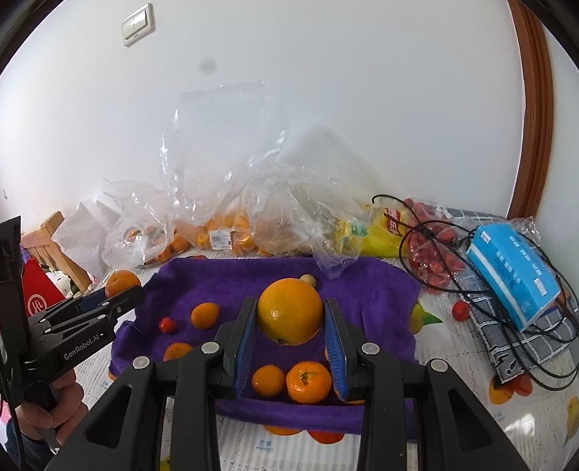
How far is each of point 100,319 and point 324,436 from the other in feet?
0.711

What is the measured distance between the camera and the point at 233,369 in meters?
0.068

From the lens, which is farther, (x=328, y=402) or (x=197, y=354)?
(x=328, y=402)

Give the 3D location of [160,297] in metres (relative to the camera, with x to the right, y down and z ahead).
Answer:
(-0.200, 0.093, 0.310)

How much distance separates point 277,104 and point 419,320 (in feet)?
1.146

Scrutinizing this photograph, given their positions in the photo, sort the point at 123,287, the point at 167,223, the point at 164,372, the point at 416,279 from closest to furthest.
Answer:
1. the point at 164,372
2. the point at 123,287
3. the point at 416,279
4. the point at 167,223

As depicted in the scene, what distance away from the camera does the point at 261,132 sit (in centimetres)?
29.1

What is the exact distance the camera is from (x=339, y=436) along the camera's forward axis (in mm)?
153

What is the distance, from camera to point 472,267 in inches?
10.40

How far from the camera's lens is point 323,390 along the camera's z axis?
17.2 centimetres

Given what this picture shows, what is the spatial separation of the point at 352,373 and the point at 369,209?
1.111 ft

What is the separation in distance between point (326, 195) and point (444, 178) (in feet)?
0.863

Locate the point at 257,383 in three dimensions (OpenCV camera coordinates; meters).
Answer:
(-0.031, 0.142, 0.191)

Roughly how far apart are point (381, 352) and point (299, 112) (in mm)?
396

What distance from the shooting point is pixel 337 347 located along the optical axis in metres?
0.080

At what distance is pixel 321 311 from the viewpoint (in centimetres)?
10.9

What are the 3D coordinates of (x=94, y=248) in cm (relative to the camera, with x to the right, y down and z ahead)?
(-53.3, 2.8, 46.8)

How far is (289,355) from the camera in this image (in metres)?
0.238

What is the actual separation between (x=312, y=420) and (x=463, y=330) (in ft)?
0.711

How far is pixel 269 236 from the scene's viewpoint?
0.401 m

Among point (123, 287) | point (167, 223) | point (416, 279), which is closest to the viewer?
point (123, 287)

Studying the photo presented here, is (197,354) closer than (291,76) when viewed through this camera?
Yes
